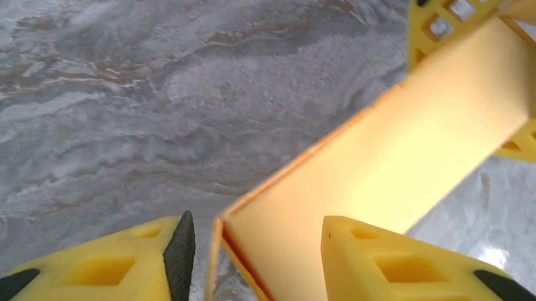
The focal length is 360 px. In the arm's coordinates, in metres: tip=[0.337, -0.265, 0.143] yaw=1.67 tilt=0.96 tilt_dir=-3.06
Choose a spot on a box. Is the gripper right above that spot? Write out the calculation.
Box: pixel (391, 157)
Spot straight below the gripper: (254, 246)
Offset right in the image ≈ 0.047 m
Offset up in the image ≈ 0.028 m
Image right, in the arm's axes = (cos(yaw), sin(yaw)) = (cos(1.67), sin(1.67)) = (-0.099, 0.995)
Image up, in the arm's axes = (-sin(yaw), cos(yaw)) = (-0.995, -0.099)
Move = offset right × image right + offset up × image up = 0.047 × (-0.099, 0.995) + 0.028 × (-0.995, -0.099) = (-0.033, 0.044) m
Target = tip + move = (0.337, -0.265) + (-0.033, 0.044) = (0.304, -0.221) m
Distance to move = √((-0.033)² + 0.044²) = 0.055 m
Lined up (within 0.02 m)? 0.055 ≥ 0.02, so no
